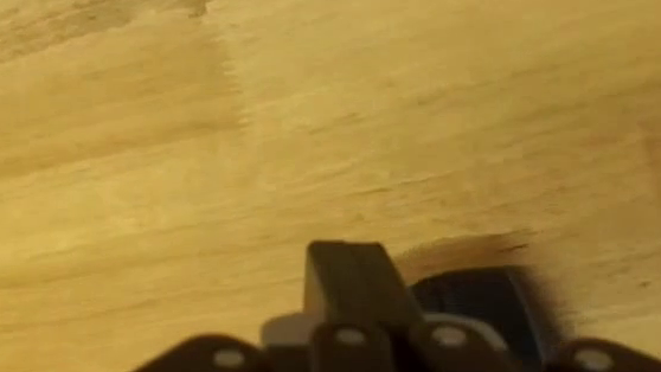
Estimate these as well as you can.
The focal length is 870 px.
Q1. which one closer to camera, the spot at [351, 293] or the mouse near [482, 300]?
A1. spot at [351, 293]

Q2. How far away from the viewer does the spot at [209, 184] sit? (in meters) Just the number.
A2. 0.337

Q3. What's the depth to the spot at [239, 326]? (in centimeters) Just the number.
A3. 35.9

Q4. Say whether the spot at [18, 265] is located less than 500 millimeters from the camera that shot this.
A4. Yes.

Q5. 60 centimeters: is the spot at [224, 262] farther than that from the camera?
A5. No.

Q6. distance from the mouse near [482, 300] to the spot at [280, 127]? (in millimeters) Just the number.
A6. 97

